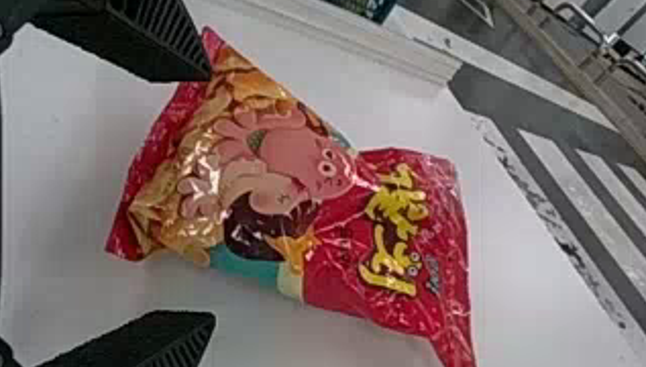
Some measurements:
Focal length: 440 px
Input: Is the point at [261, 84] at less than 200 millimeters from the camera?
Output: nope
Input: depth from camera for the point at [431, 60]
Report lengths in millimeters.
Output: roughly 636 millimeters
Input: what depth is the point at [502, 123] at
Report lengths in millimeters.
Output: roughly 3151 millimeters
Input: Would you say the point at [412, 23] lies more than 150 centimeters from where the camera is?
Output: yep
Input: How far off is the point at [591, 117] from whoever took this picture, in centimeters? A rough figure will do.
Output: roughly 513 centimeters
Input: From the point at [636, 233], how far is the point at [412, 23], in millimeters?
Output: roughly 2429 millimeters
